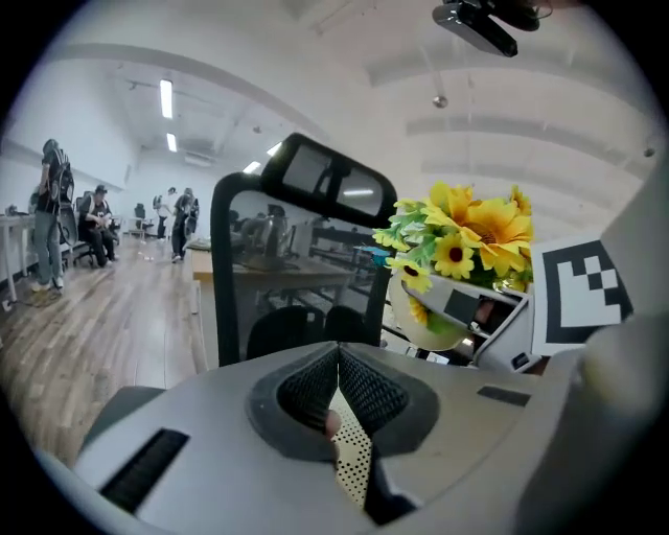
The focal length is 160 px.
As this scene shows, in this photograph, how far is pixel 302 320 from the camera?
36.2 centimetres

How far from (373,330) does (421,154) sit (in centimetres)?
457.6

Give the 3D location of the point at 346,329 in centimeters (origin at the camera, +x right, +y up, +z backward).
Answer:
(3.1, -17.9, -42.0)

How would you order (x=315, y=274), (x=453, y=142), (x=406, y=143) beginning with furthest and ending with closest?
(x=406, y=143) → (x=453, y=142) → (x=315, y=274)

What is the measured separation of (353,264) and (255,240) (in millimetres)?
262

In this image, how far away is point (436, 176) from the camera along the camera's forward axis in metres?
3.835

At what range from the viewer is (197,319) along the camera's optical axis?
119.5cm

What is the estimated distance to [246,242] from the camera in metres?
0.304

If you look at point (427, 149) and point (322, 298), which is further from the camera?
point (427, 149)

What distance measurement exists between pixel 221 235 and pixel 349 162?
0.365 metres

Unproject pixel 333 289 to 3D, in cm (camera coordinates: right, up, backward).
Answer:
(-0.3, -6.6, -41.4)

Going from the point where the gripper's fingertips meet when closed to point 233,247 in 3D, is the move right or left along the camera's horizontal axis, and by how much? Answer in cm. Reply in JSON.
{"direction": "left", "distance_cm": 21.1}

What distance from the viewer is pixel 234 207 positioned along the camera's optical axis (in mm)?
286

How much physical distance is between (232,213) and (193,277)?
0.248 meters

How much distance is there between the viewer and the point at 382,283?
1.595 feet

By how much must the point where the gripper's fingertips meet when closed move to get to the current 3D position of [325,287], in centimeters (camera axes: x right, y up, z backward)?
(-3.3, -0.5, -29.3)

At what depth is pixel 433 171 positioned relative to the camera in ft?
12.209

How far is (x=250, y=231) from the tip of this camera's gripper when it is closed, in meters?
0.299

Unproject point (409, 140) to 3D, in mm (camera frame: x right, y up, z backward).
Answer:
(1704, 2877, -2936)

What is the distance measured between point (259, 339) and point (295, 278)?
15.7 centimetres

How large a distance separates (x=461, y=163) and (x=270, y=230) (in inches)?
193.44

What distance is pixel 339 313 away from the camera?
0.413 meters

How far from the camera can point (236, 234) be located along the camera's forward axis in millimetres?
291

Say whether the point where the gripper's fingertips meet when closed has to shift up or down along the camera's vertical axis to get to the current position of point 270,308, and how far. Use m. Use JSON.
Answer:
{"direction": "down", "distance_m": 0.042}

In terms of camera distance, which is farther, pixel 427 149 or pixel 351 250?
pixel 427 149

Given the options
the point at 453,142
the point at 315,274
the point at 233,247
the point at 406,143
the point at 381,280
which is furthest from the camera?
the point at 406,143

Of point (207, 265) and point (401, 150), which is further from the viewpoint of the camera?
point (401, 150)
